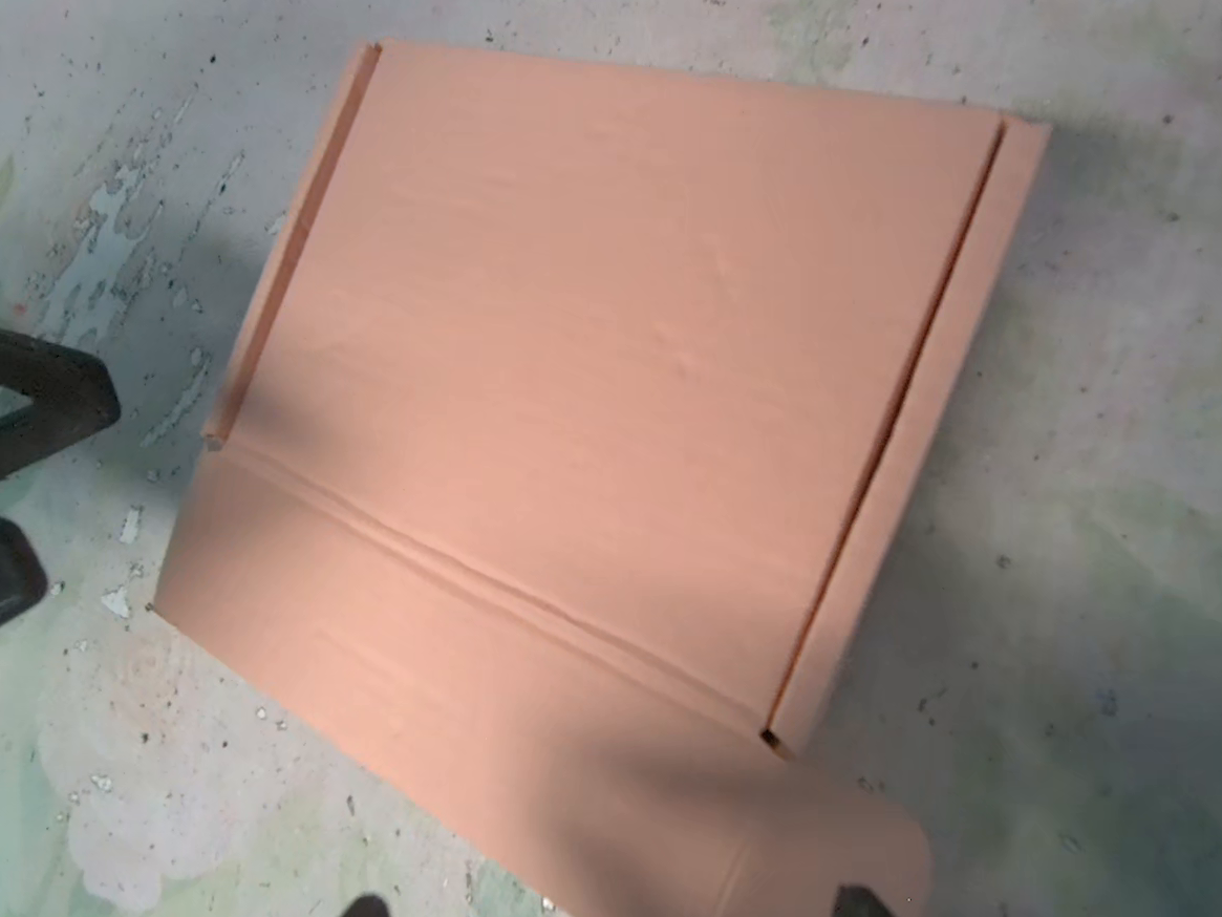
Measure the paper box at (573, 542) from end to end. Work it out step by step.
Real size ≈ 14.5 cm
Edge pixels: (520, 877), (648, 70)
Size in the image = sqrt((648 - 520)^2 + (877 - 70)^2) = 817 px
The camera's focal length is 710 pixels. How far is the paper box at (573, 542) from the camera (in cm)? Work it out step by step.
Distance from the camera = focal length * real size / size in the image = 710 * 14.5 / 817 = 12.6 cm
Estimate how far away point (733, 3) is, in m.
0.18
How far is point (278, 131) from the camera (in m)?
0.25
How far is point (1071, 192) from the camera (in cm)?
14.6
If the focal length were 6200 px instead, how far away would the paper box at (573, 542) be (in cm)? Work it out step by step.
Distance from the camera = focal length * real size / size in the image = 6200 * 14.5 / 817 = 110.0 cm
